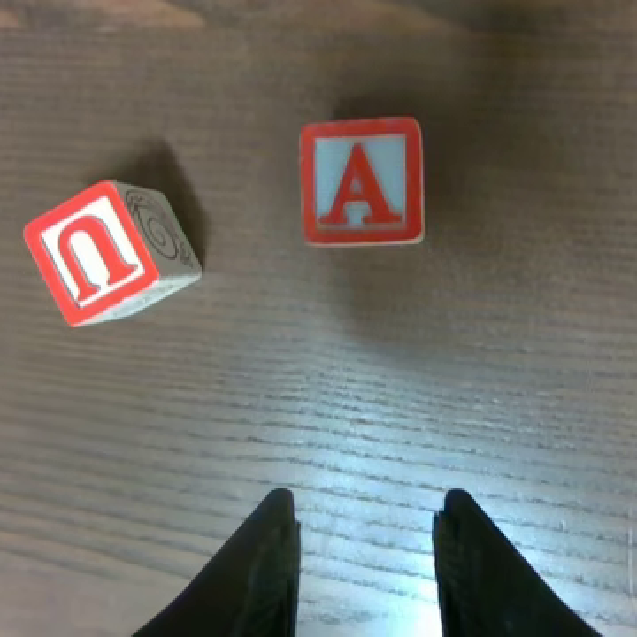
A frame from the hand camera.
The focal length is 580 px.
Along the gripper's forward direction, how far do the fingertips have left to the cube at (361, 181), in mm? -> 71
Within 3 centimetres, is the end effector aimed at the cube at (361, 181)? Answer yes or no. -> No
